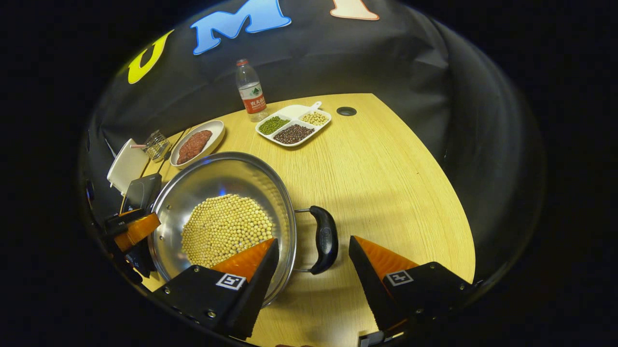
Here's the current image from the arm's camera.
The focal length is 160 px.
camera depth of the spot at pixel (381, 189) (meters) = 0.219
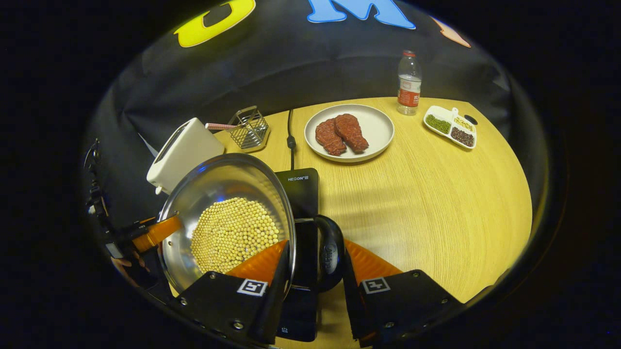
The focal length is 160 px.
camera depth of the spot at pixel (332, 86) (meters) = 0.416
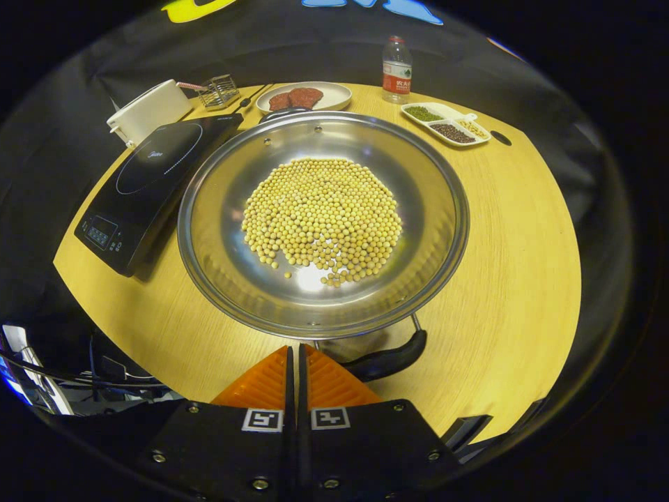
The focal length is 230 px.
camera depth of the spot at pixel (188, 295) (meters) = 0.215
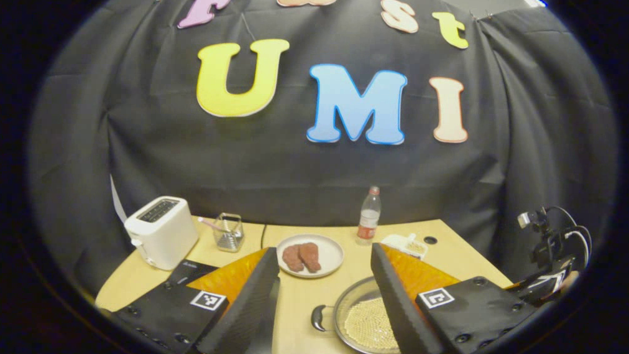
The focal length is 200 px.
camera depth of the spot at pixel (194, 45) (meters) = 0.511
